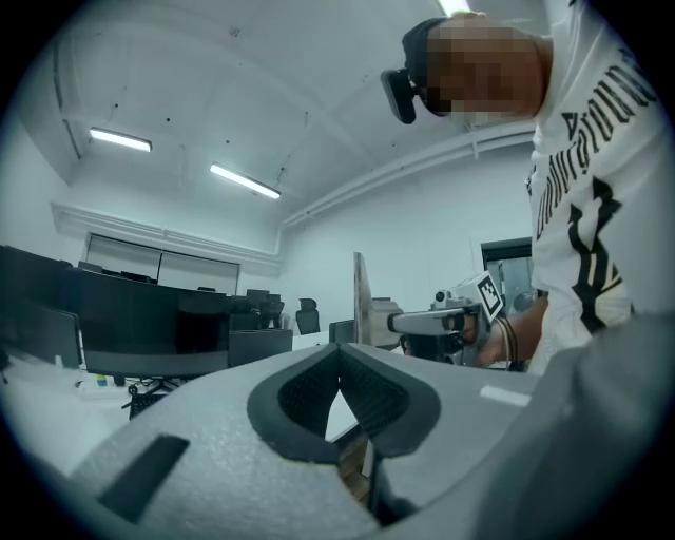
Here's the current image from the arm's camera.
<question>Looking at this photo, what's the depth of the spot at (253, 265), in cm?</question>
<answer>The range from the camera to the spot at (253, 265) is 379.7 centimeters.</answer>
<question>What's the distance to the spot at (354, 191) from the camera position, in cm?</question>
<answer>Along the camera's viewing axis, the spot at (354, 191) is 242.9 centimeters out.</answer>
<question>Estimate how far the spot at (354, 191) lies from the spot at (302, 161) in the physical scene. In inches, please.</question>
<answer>The 3D distance between the spot at (302, 161) and the spot at (354, 191) comes to 43.0 inches.</answer>
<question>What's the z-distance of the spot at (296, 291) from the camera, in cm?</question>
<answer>The distance from the camera to the spot at (296, 291) is 365.5 centimeters.</answer>
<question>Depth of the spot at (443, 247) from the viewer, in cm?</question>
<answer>From where the picture was taken, the spot at (443, 247) is about 171.7 centimeters away.</answer>
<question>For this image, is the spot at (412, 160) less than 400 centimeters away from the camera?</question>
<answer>yep</answer>
